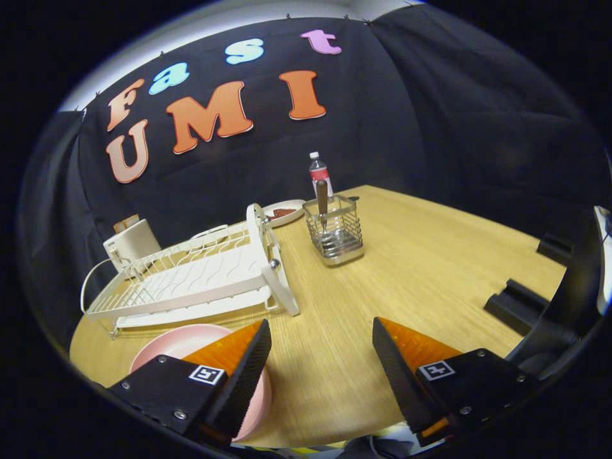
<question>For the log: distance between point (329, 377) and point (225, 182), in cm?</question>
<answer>About 78.2 centimeters, straight-line.</answer>
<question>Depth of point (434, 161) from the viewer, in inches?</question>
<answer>30.5 inches or so.</answer>
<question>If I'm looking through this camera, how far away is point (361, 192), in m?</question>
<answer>The depth is 0.736 meters.</answer>
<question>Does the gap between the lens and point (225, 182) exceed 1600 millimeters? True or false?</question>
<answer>False</answer>
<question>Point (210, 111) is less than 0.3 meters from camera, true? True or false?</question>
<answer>False</answer>
